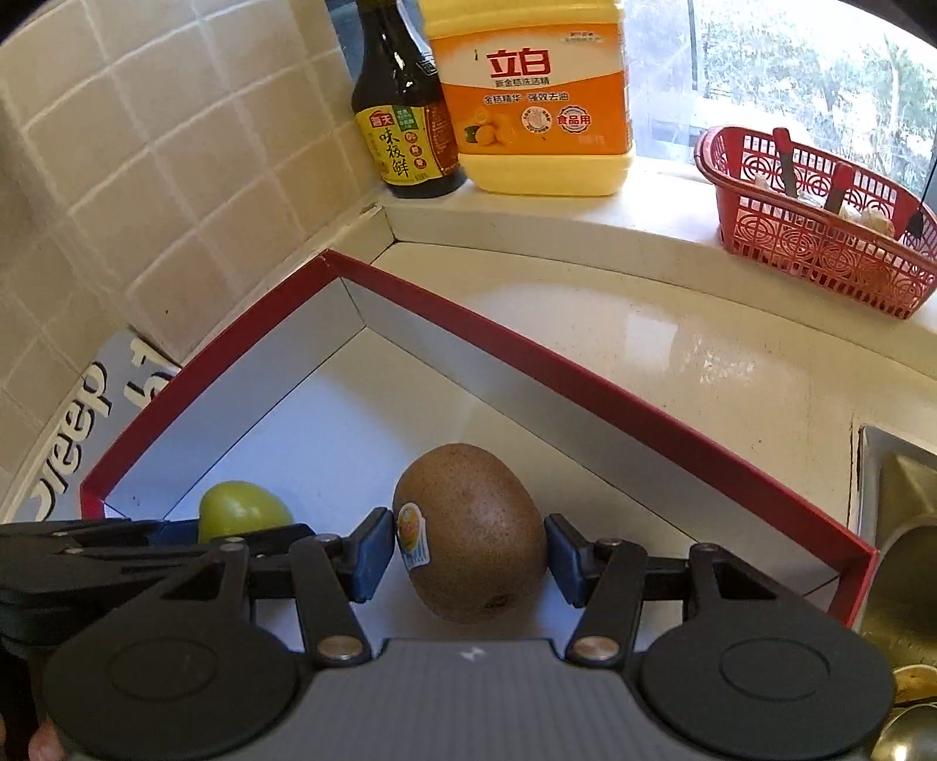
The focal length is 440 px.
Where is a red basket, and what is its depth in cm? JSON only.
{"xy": [769, 228], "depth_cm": 20.6}
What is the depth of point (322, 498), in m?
0.221
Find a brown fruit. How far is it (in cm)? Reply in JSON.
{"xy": [486, 537], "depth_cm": 11.8}
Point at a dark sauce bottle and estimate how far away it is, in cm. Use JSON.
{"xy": [398, 104], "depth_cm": 28.5}
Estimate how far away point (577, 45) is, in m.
0.206
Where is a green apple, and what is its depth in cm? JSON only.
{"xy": [232, 508], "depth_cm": 16.8}
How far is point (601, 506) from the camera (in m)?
0.184
